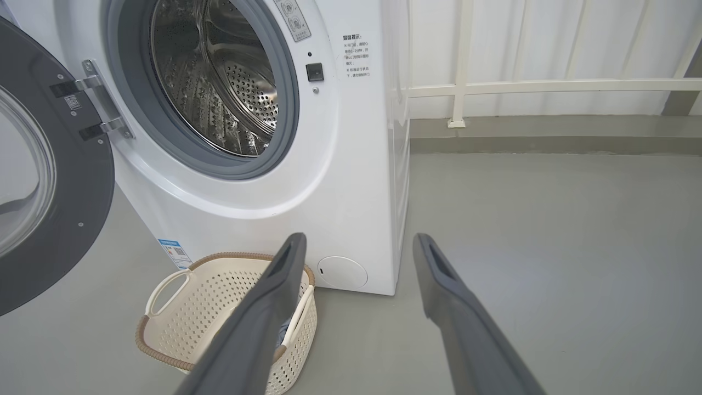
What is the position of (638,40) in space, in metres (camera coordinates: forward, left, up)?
(0.815, -0.933, 0.502)

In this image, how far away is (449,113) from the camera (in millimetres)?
1141

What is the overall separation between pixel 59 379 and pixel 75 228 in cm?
35.6

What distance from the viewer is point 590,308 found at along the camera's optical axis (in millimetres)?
486

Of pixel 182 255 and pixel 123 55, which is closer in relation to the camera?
pixel 123 55

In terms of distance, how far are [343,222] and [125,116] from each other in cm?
42.2

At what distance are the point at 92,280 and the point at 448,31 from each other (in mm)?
1376

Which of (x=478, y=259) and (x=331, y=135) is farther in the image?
(x=478, y=259)

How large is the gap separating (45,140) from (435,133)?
41.31 inches

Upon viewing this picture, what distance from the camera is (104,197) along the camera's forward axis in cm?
45.6

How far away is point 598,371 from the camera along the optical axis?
1.315ft

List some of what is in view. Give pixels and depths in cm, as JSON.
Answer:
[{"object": "white railing", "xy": [548, 86], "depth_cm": 95.4}]

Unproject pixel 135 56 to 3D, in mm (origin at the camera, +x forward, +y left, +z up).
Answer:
(427, 348, 227)

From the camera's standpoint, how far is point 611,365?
1.329 feet

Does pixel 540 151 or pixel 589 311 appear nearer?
pixel 589 311

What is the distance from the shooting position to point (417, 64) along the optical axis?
3.397 feet

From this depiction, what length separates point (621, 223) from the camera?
64.7cm

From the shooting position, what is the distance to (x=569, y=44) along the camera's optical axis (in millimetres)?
898
